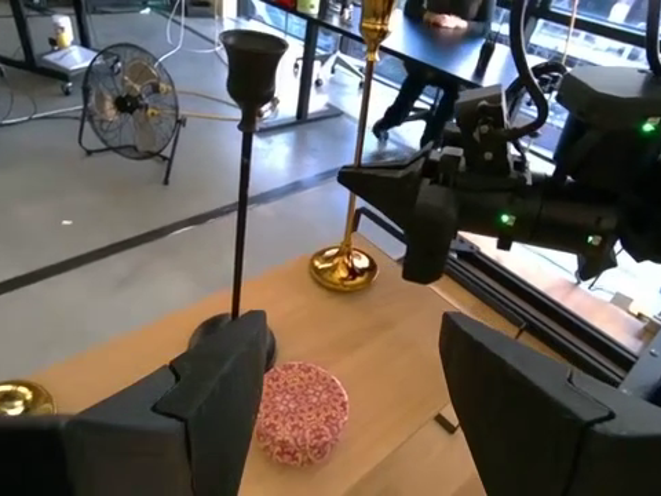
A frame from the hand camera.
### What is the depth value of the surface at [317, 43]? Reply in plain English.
Looking through the camera, the surface at [317, 43] is about 8.7 ft away.

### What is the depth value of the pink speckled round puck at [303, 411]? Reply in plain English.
Looking through the camera, the pink speckled round puck at [303, 411] is about 0.9 ft away.

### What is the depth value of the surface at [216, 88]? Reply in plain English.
Looking through the camera, the surface at [216, 88] is about 10.6 ft away.

